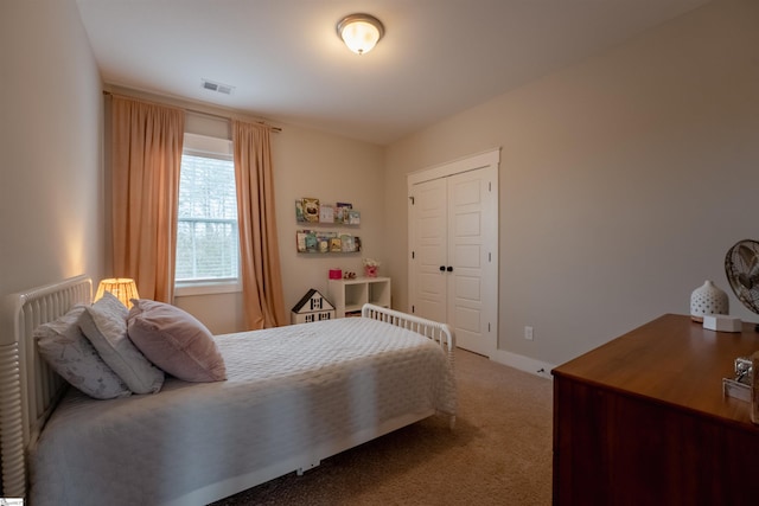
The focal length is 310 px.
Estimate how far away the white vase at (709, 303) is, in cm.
156.2
